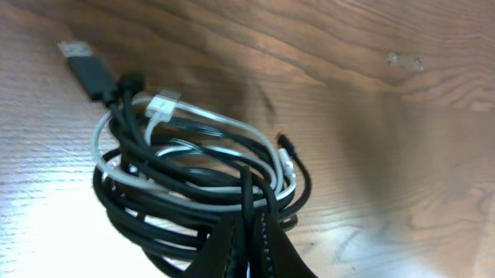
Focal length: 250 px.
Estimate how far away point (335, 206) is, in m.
0.300
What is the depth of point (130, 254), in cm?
18.6
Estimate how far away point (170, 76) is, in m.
0.175
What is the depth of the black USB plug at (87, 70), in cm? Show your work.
True size ~ 1.5 cm
Edges: (77, 78), (101, 62)
Size in the image = sqrt((101 - 77)**2 + (78 - 62)**2) = 29 px
Distance from the camera = focal length * true size / size in the image = 250 * 1.5 / 29 = 12.9 cm
